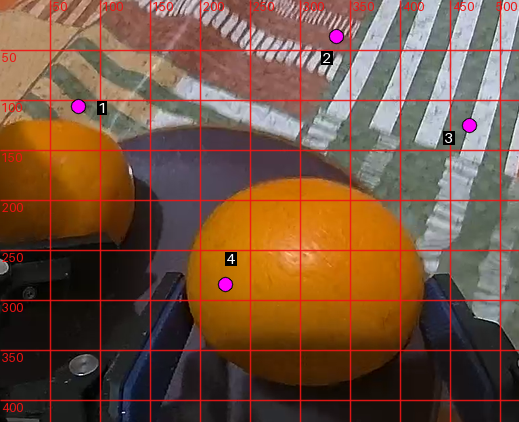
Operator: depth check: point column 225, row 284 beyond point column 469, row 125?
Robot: No
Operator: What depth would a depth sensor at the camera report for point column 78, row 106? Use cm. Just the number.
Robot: 21.8
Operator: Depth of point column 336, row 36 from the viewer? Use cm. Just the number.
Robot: 22.7
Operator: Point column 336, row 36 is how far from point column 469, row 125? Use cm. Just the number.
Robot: 9.3
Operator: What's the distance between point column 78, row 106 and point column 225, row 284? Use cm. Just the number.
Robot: 16.9
